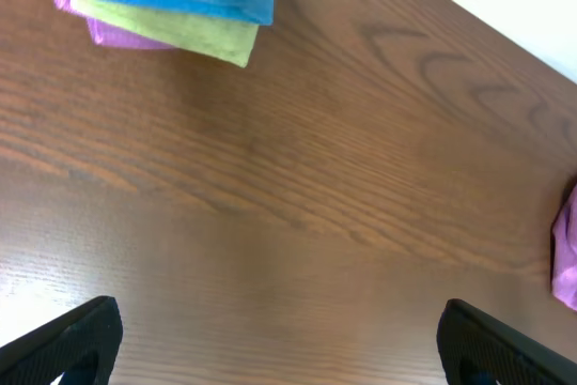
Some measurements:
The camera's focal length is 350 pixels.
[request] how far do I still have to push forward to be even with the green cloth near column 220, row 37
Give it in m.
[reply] Something like 0.264 metres.
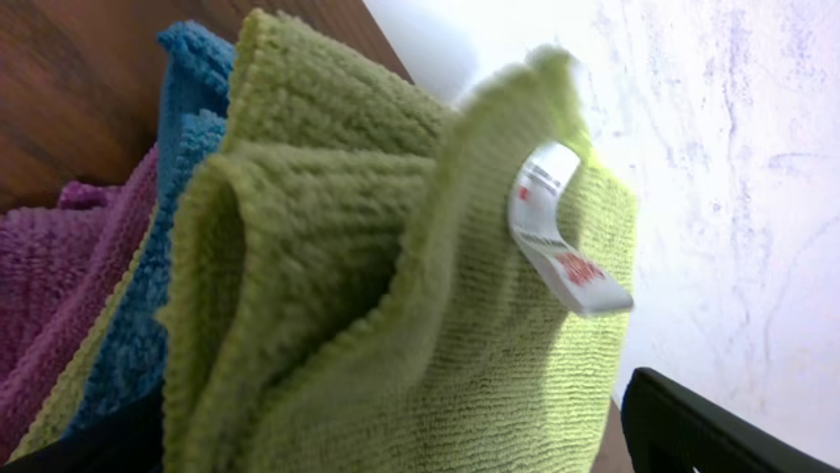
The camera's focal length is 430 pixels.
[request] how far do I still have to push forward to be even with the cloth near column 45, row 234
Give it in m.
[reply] Something like 0.025 metres.
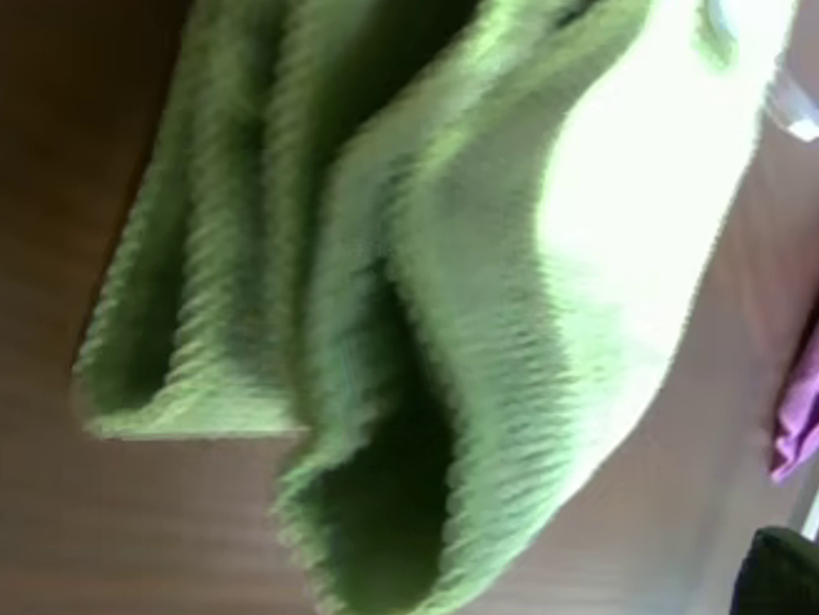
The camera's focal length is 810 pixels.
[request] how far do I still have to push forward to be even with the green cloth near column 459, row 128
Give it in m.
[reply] Something like 0.014 metres.
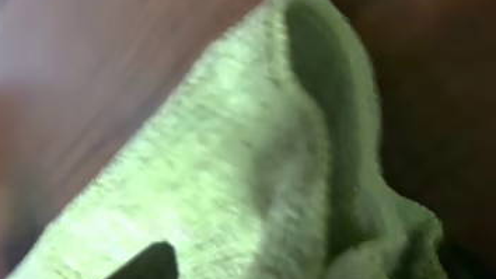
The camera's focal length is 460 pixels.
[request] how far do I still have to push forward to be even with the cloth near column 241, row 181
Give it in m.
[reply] Something like 0.020 metres.
